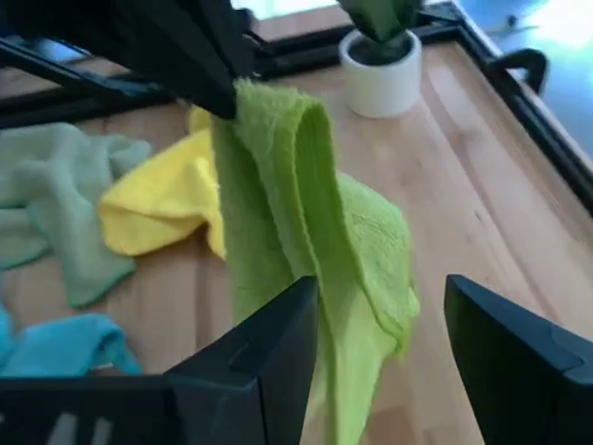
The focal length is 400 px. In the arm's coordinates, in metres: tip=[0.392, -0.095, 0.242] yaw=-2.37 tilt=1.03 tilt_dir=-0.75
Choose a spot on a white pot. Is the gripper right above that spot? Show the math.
White pot: at (383, 87)
Going straight down, the gripper lands: below the image
Gap right in the image ≈ 0.017 m
Gap up in the image ≈ 0.383 m
Image right, in the arm's axes = (cos(yaw), sin(yaw)) = (cos(-2.37), sin(-2.37)) = (-0.717, -0.697)
Image up, in the arm's axes = (-sin(yaw), cos(yaw)) = (0.697, -0.717)
Move = gap right × image right + gap up × image up = 0.017 × (-0.717, -0.697) + 0.383 × (0.697, -0.717) = (0.255, -0.286) m
New position = tip + move = (0.392, -0.095) + (0.255, -0.286) = (0.647, -0.381) m
Distance to move = √(0.255² + (-0.286)²) = 0.383 m
Lined up (within 0.02 m)? 0.383 ≥ 0.02, so no
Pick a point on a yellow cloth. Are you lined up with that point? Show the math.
Yellow cloth: at (158, 204)
Going straight down, the gripper lands: below the image
Gap right in the image ≈ -0.224 m
Gap up in the image ≈ 0.220 m
Image right, in the arm's axes = (cos(yaw), sin(yaw)) = (cos(-2.37), sin(-2.37)) = (-0.717, -0.697)
Image up, in the arm's axes = (-sin(yaw), cos(yaw)) = (0.697, -0.717)
Move = gap right × image right + gap up × image up = -0.224 × (-0.717, -0.697) + 0.220 × (0.697, -0.717) = (0.314, -0.002) m
New position = tip + move = (0.392, -0.095) + (0.314, -0.002) = (0.706, -0.097) m
Distance to move = √(0.314² + (-0.002)²) = 0.314 m
Lined up (within 0.02 m)? 0.314 ≥ 0.02, so no
